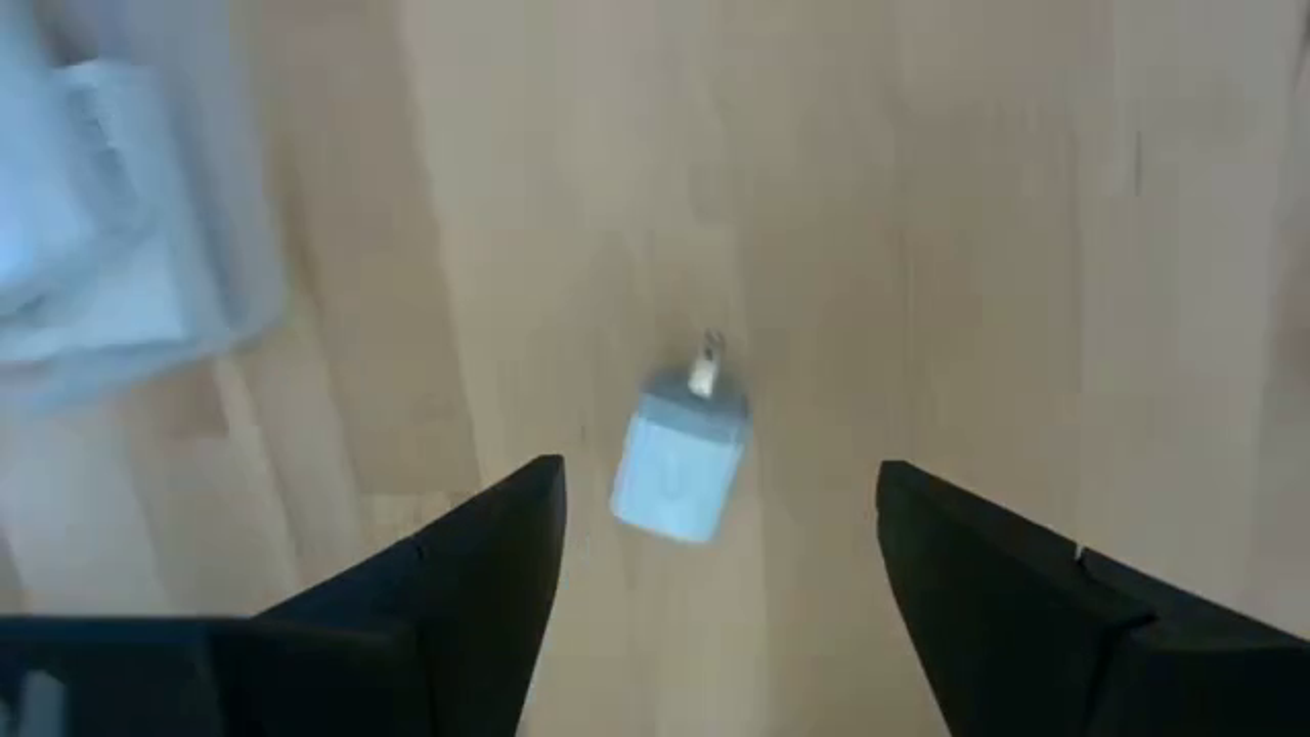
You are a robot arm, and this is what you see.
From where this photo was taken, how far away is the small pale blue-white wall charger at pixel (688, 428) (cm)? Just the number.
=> 18.0
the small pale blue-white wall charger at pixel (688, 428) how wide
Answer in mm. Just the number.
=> 30
